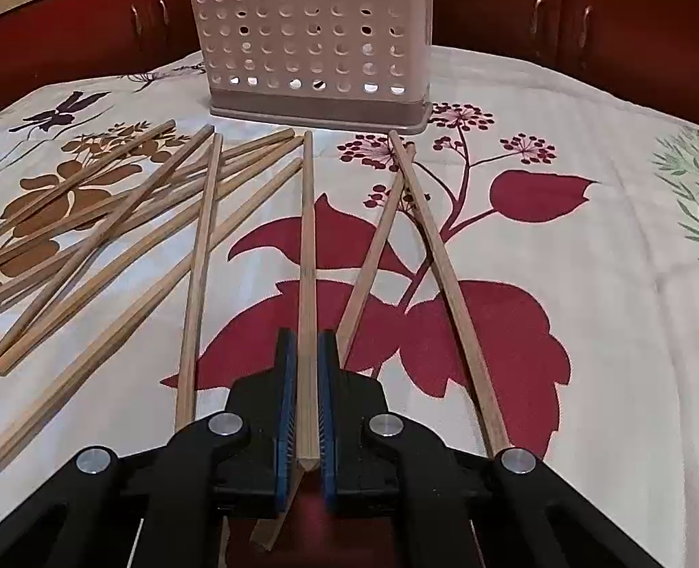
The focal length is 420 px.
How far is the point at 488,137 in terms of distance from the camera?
0.286 meters

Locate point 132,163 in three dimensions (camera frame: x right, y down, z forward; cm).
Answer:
(-16.0, -8.7, 27.6)

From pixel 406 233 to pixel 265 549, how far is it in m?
0.158

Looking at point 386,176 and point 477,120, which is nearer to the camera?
point 386,176

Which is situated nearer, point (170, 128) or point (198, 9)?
point (198, 9)

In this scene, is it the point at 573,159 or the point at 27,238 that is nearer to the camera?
the point at 27,238

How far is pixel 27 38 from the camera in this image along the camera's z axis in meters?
0.539

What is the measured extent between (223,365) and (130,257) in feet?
0.288

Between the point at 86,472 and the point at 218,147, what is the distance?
248 millimetres

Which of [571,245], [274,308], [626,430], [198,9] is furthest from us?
[198,9]

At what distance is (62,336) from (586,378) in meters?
0.231

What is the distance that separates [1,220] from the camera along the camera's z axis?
234 millimetres

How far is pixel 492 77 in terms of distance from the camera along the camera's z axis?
1.300ft

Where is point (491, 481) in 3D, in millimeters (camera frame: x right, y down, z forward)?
(26, 37, 69)

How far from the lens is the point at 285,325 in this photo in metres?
0.172

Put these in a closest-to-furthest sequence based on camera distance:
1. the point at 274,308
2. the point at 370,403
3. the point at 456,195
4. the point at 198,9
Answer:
the point at 370,403 → the point at 274,308 → the point at 456,195 → the point at 198,9

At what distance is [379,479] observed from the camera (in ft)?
0.227

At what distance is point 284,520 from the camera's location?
0.118 meters

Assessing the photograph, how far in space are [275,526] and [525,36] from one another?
71.2 centimetres

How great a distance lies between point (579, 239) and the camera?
8.07 inches

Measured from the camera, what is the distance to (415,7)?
223mm

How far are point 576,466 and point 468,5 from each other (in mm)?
722

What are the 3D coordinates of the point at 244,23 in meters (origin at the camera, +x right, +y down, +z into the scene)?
(-0.073, -0.187, 0.257)
